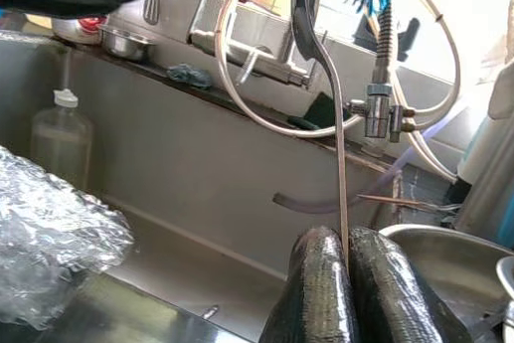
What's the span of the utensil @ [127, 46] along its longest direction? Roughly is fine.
About 72 mm
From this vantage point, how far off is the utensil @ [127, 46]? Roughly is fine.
About 592 mm
